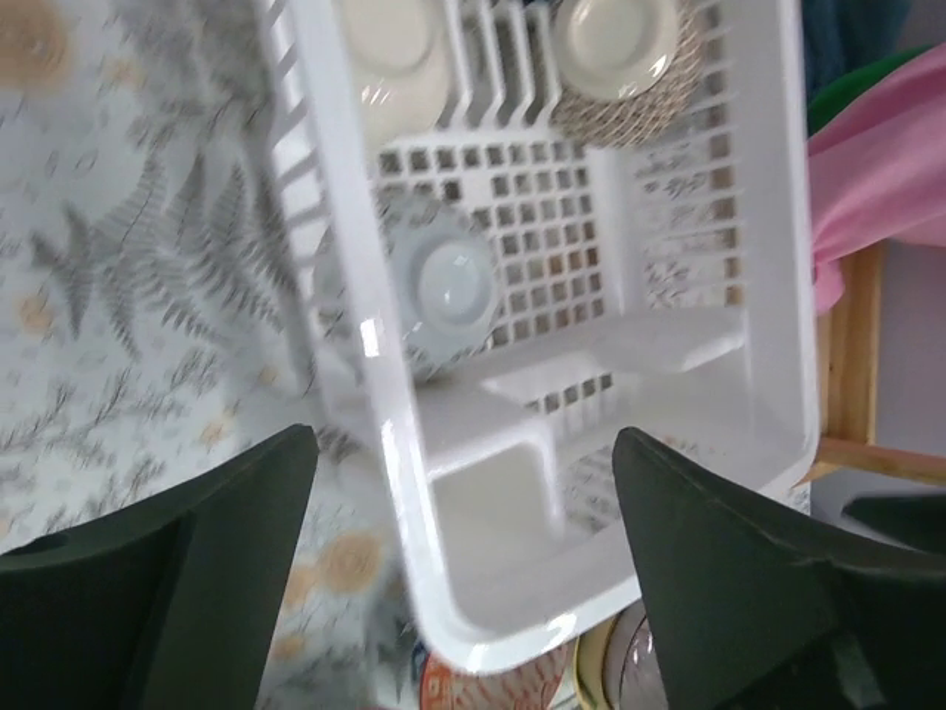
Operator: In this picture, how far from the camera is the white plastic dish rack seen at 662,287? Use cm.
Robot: 45.5 cm
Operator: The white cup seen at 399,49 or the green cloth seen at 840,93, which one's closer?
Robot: the white cup
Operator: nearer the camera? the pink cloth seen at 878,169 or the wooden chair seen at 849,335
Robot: the pink cloth
